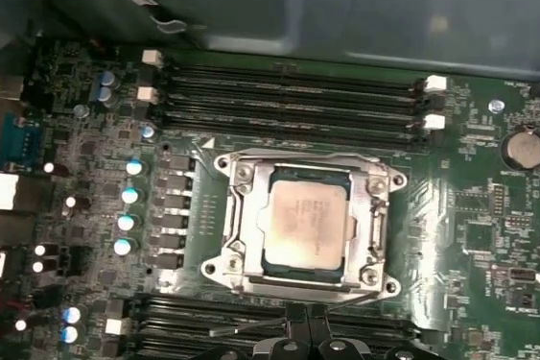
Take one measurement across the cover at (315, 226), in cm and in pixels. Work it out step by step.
Actual span ≈ 8.3 cm
Edge pixels: (224, 221), (385, 231)
Span in the image = √((385 - 224)² + (231 - 221)²) = 161 px
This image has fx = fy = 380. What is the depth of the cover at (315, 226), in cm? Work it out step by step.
Distance = focal length × actual span / span in the image = 380 × 8.3 / 161 = 19.6 cm
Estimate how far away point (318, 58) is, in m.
0.211
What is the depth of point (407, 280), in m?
0.197
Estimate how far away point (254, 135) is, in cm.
20.5
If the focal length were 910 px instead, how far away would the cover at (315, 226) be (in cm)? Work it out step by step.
Distance = focal length × actual span / span in the image = 910 × 8.3 / 161 = 46.9 cm
